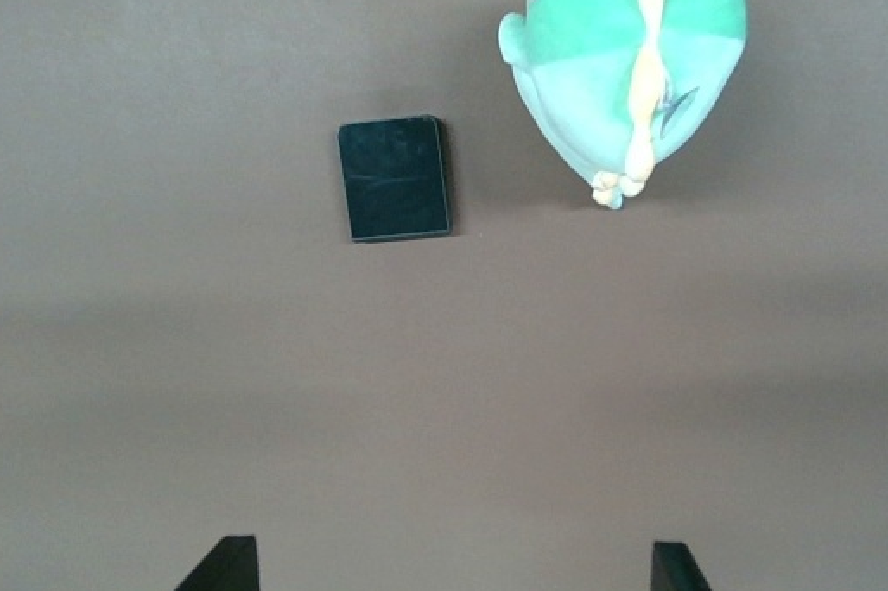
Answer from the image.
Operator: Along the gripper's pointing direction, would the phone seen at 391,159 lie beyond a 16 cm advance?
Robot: yes
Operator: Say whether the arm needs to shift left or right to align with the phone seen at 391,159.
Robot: That's left.
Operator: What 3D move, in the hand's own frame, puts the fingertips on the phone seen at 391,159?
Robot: Go 6.6 cm to the left, 13.2 cm up and 32.5 cm forward.
